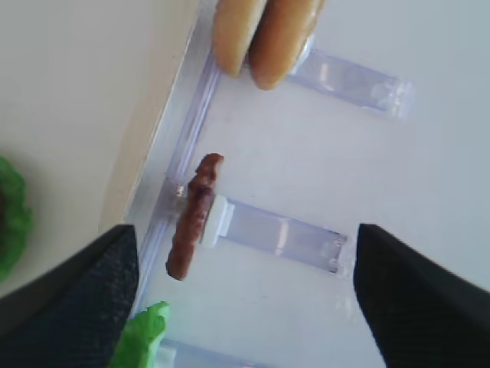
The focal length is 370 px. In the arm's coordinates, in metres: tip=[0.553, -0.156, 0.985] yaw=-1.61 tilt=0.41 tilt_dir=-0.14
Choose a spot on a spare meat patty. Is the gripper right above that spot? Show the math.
Spare meat patty: at (192, 218)
Going straight down, the gripper lands at: (234, 207)
Gap right in the picture ~ -0.027 m
Gap up in the picture ~ 0.000 m
Picture right, in the arm's axes = (cos(yaw), sin(yaw)) = (cos(-1.61), sin(-1.61)) = (-0.039, -0.999)
Picture up, in the arm's axes = (-sin(yaw), cos(yaw)) = (0.999, -0.039)
Move = gap right * picture right + gap up * picture up = -0.027 * (-0.039, -0.999) + 0.000 * (0.999, -0.039) = (0.001, 0.027) m
New position = tip + move = (0.553, -0.156) + (0.001, 0.027) = (0.554, -0.129) m
Length of the move = sqrt(0.001**2 + 0.027**2) = 0.027 m
Lined up (within 0.02 m)? 0.027 >= 0.02, so no
